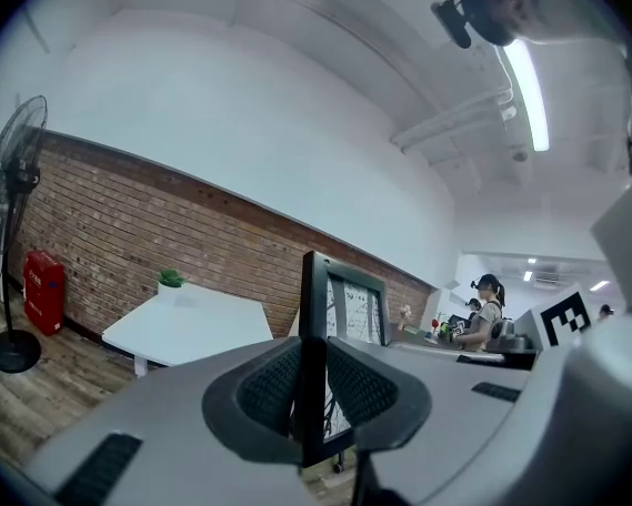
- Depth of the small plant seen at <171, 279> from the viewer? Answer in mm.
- 589 mm
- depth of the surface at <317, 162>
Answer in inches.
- 48.2 in
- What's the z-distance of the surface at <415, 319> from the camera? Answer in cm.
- 229.3 cm
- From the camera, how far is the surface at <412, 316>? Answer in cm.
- 224.1 cm
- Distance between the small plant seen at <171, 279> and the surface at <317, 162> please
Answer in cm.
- 121.9 cm
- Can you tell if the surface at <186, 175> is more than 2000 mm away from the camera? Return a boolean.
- false
